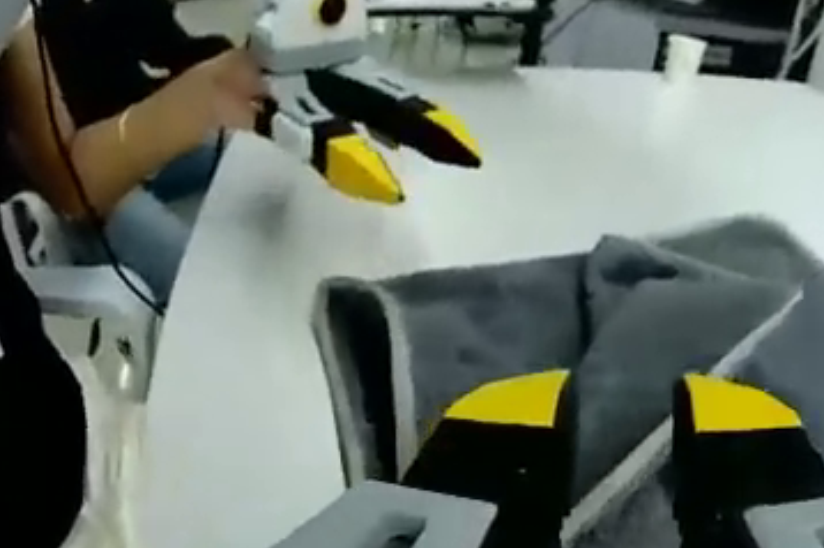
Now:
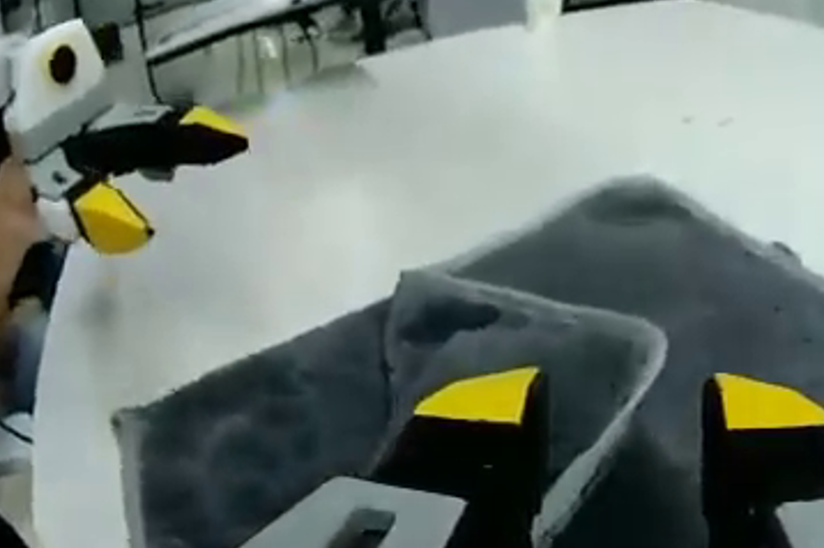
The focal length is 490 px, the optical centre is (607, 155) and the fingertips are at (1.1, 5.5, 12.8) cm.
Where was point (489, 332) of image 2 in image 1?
[678, 283]
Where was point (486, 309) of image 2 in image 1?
[670, 269]
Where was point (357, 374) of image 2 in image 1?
[559, 298]
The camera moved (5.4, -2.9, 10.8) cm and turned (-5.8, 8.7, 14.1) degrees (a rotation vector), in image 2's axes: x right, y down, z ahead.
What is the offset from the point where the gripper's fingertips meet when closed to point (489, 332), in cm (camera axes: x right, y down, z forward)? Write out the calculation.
Match in image 1: (678, 283)
Lens distortion: too large to triangulate
Estimated depth: about 17.2 cm
Right of the camera: about -4.4 cm
Down from the camera: about 6.7 cm
From the fingertips = (right, down, depth) - fingertips = (-4.4, 6.7, 17.2) - (1.1, 5.5, 12.8) = (-5.5, 1.2, 4.4) cm
Between the fingers? no
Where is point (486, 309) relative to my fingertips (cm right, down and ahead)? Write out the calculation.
Match in image 1: (670, 269)
Lens distortion: too large to triangulate
Estimated depth: about 18.3 cm
Right of the camera: about -4.8 cm
Down from the camera: about 6.1 cm
From the fingertips = (right, down, depth) - fingertips = (-4.8, 6.1, 18.3) - (1.1, 5.5, 12.8) = (-5.9, 0.6, 5.5) cm
Between the fingers? no
